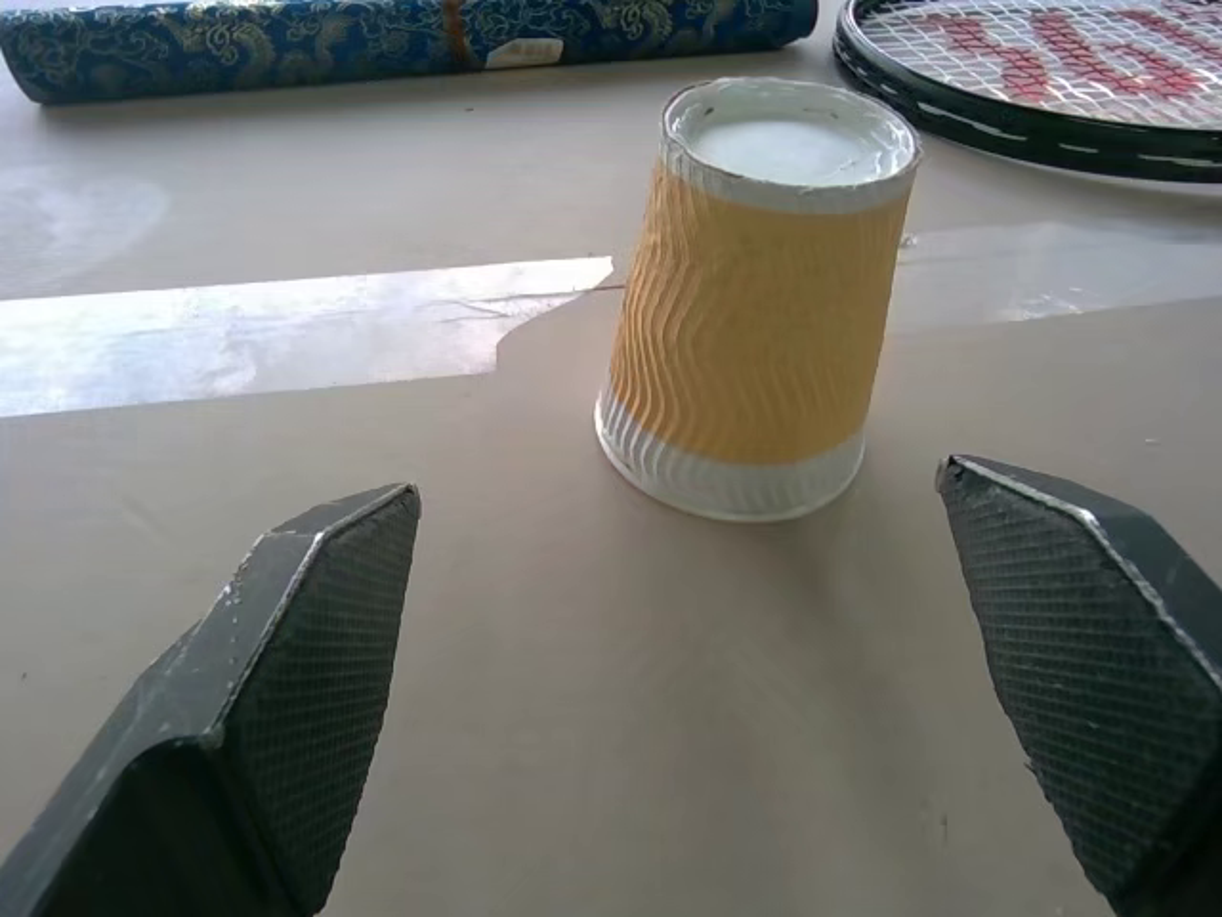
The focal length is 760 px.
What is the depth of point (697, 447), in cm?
16.8
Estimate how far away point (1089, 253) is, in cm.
27.9
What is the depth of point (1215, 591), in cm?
6.4
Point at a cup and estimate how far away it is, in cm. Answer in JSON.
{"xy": [749, 342], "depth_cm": 15.2}
